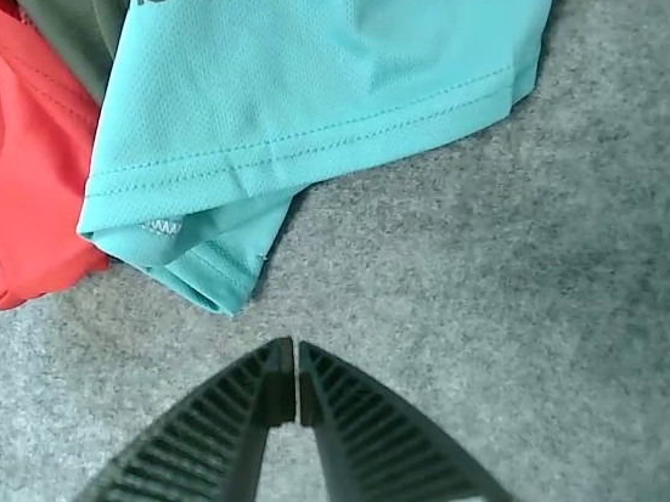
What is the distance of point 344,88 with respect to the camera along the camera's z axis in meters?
0.177

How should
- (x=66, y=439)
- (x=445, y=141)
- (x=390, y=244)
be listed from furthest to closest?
(x=66, y=439) > (x=390, y=244) > (x=445, y=141)

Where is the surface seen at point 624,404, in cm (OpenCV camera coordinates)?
(10.2, 5.4, 19.5)

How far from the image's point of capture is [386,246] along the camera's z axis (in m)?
0.216

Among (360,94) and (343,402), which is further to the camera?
(360,94)

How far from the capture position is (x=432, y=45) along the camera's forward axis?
0.587 ft

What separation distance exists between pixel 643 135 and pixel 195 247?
165 mm

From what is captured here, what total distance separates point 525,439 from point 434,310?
5.7cm

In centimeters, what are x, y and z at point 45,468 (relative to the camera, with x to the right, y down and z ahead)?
(-13.4, 10.1, 25.1)

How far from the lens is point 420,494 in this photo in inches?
3.31

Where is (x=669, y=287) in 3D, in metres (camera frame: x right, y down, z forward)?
(0.116, 0.013, 0.193)

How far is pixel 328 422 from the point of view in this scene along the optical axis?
103mm

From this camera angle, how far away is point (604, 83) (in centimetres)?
19.9

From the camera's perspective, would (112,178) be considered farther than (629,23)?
No

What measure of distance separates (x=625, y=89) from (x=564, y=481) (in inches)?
5.57

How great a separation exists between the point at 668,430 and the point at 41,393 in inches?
10.19

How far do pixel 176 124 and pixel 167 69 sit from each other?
0.015m

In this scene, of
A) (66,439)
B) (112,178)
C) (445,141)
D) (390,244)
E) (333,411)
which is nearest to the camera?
(333,411)

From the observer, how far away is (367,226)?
0.715 feet

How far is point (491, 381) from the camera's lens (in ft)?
0.674

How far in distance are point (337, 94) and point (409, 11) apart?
3.4 centimetres

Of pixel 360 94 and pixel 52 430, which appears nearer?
pixel 360 94

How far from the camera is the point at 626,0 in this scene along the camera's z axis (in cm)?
19.7
